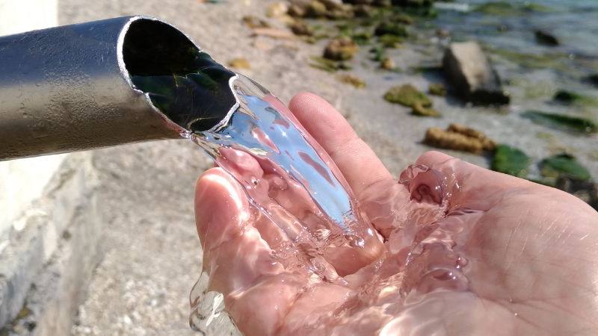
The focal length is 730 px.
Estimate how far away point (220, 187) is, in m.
1.119
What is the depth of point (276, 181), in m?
1.128
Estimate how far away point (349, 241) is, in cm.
114.0
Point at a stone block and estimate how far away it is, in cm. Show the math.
Location: (473, 75)
Opposite edges: (448, 46), (498, 104)
Size in pixels = √((498 - 448)² + (104 - 46)²) = 77 px
Physical size ≈ 27.9 cm
Depth = focal length × physical size / size in pixels = 730 × 27.9 / 77 = 264.5 cm
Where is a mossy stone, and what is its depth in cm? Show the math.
Location: (563, 167)
Opposite edges: (540, 163), (589, 172)
Size in pixels = √((589 - 540)² + (172 - 163)²) = 50 px
Physical size ≈ 14.0 cm
Depth = focal length × physical size / size in pixels = 730 × 14.0 / 50 = 204.4 cm
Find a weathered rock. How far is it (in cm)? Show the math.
Location: (459, 139)
Opposite edges: (425, 134), (496, 144)
Size in pixels = √((496 - 425)² + (144 - 134)²) = 72 px
Physical size ≈ 21.1 cm
Depth = focal length × physical size / size in pixels = 730 × 21.1 / 72 = 213.9 cm
